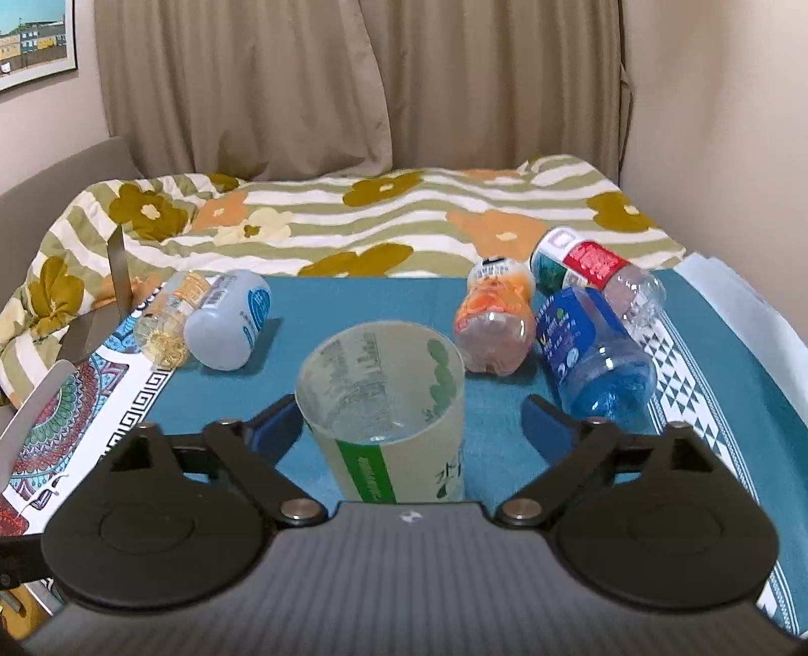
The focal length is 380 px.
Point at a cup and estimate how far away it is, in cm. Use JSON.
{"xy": [380, 404], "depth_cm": 14.7}
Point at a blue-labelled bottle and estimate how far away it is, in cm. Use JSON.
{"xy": [591, 348], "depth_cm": 20.1}
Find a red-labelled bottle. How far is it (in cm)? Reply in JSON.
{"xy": [591, 270], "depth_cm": 28.2}
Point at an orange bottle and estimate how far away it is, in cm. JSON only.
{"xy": [493, 323], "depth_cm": 23.7}
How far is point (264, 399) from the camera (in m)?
0.260
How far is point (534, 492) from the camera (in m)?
0.061
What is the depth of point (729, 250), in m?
0.672
